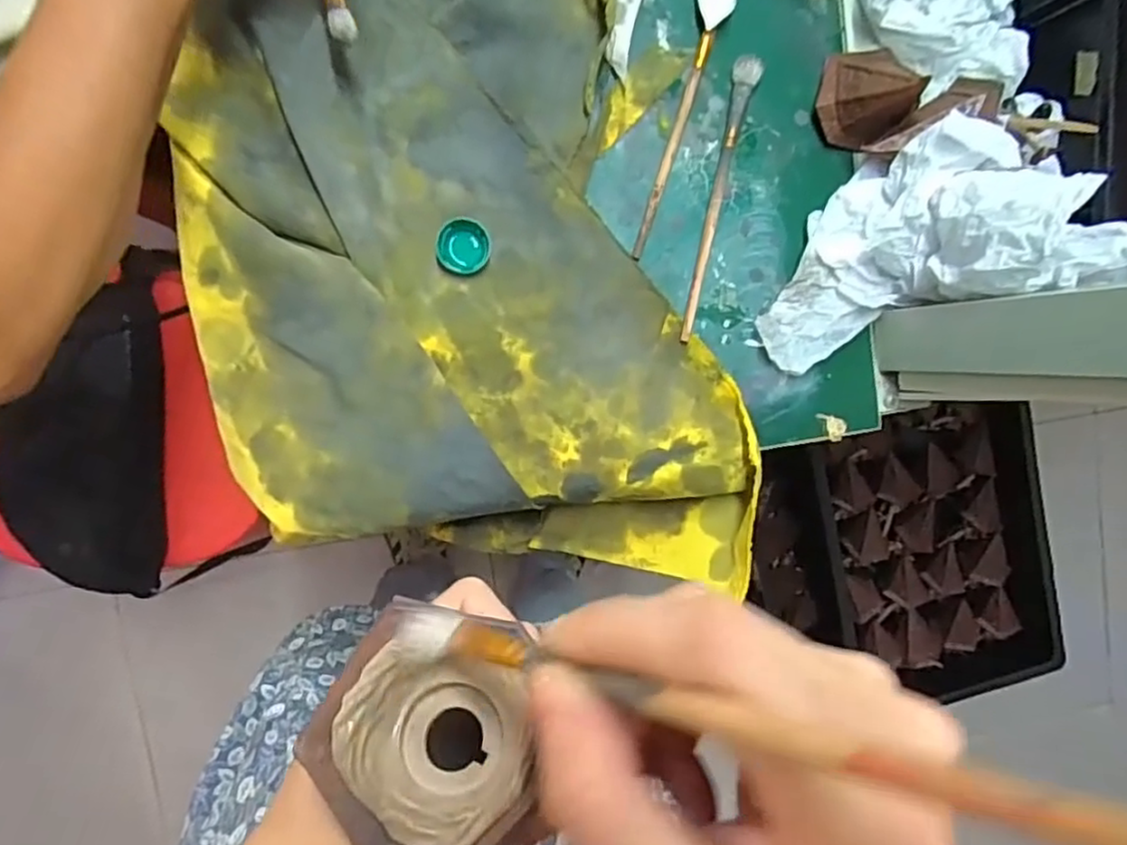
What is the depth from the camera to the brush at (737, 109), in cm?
44.8
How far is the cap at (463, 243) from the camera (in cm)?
42.6
